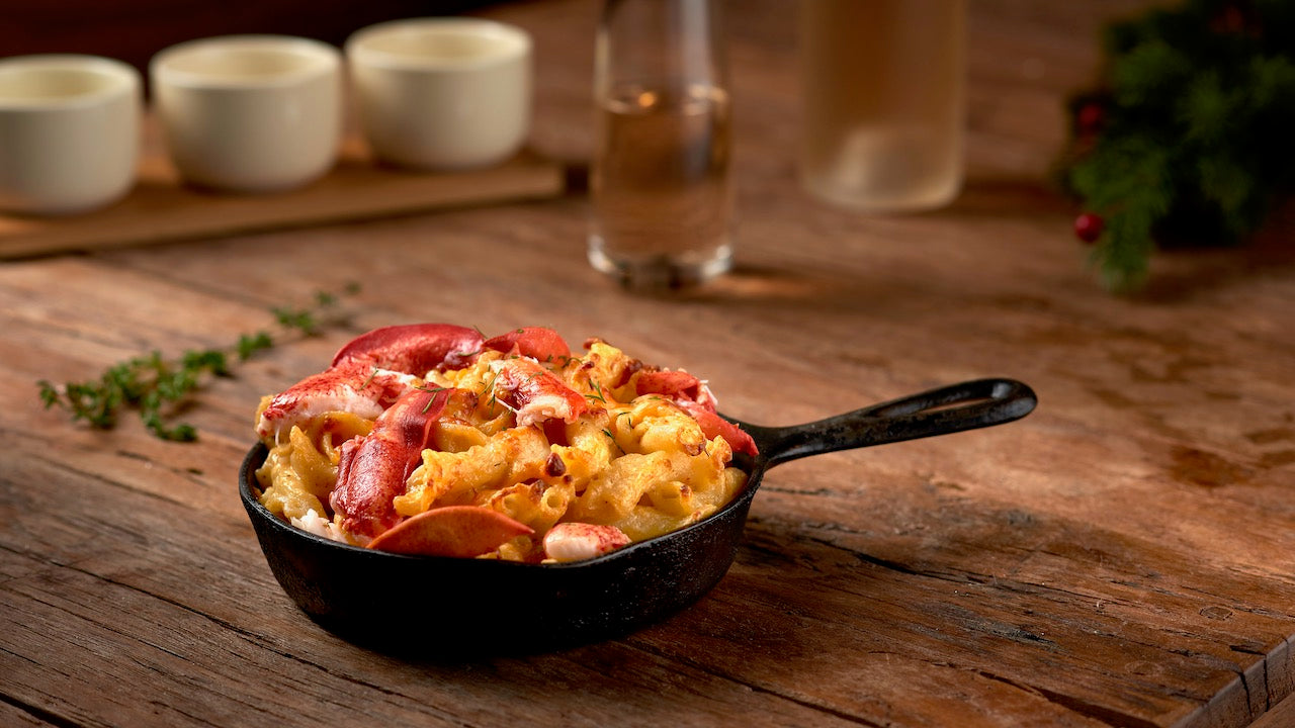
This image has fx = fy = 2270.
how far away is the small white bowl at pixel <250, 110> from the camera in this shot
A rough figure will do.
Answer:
About 1.02m.
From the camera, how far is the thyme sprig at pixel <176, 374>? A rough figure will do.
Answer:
Roughly 0.88m from the viewpoint.
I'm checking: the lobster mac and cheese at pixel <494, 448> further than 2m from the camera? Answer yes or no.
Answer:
no
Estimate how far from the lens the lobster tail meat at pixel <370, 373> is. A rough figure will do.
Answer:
0.73m.
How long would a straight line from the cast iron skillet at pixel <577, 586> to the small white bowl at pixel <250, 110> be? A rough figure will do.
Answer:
Around 0.42m, point to point.
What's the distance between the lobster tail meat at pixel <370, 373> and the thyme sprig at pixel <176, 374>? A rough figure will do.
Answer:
0.18m or so.
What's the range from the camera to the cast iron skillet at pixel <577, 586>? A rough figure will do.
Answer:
Roughly 0.67m from the viewpoint.
